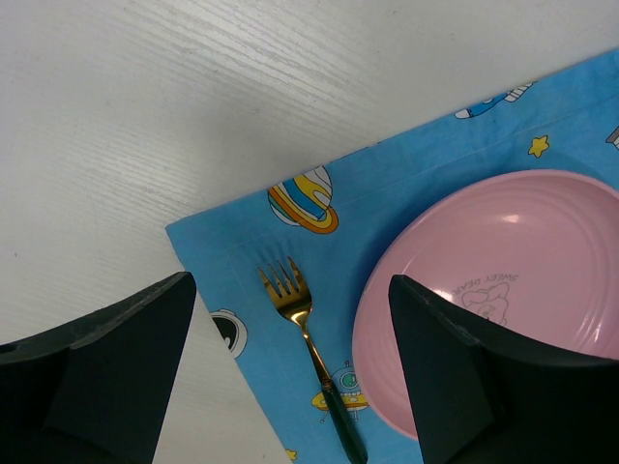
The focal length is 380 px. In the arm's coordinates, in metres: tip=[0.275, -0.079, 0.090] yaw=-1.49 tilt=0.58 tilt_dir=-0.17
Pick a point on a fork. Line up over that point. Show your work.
Fork: pixel (291, 297)
Where the gripper would land: (276, 226)
Offset right in the image ≈ 0.008 m
Offset up in the image ≈ -0.046 m
Image right, in the arm's axes = (cos(yaw), sin(yaw)) = (cos(-1.49), sin(-1.49)) = (0.081, -0.997)
Image up, in the arm's axes = (-sin(yaw), cos(yaw)) = (0.997, 0.081)
Move = offset right · image right + offset up · image up = 0.008 · (0.081, -0.997) + (-0.046) · (0.997, 0.081) = (-0.045, -0.012) m
Target = tip + move = (0.275, -0.079) + (-0.045, -0.012) = (0.230, -0.091) m
Distance to move = √((-0.045)² + (-0.012)²) = 0.047 m
Lined up to begin with (within 0.02 m)? 0.047 ≥ 0.02, so no
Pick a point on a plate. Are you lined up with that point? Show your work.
Plate: pixel (518, 248)
Where the gripper would land: (276, 226)
Offset right in the image ≈ 0.154 m
Offset up in the image ≈ -0.018 m
Image right, in the arm's axes = (cos(yaw), sin(yaw)) = (cos(-1.49), sin(-1.49)) = (0.081, -0.997)
Image up, in the arm's axes = (-sin(yaw), cos(yaw)) = (0.997, 0.081)
Move = offset right · image right + offset up · image up = 0.154 · (0.081, -0.997) + (-0.018) · (0.997, 0.081) = (-0.005, -0.155) m
Target = tip + move = (0.275, -0.079) + (-0.005, -0.155) = (0.270, -0.234) m
Distance to move = √((-0.005)² + (-0.155)²) = 0.155 m
Lined up (within 0.02 m)? 0.155 ≥ 0.02, so no
